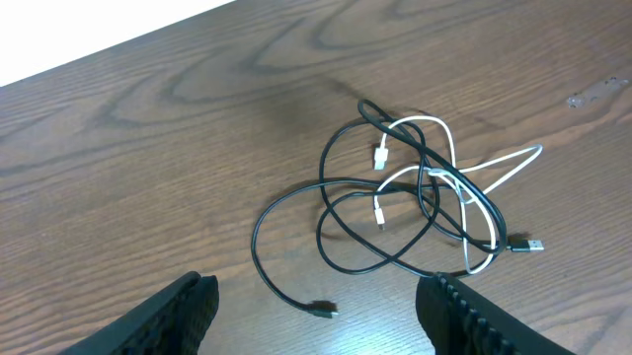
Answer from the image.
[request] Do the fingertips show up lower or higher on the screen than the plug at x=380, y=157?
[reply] lower
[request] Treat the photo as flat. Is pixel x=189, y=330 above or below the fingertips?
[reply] below
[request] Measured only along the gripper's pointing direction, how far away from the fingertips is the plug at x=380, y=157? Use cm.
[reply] 28.0
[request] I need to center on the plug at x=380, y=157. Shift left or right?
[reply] right
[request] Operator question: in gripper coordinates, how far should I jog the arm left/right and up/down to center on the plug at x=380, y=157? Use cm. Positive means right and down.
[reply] (7.3, 7.3)
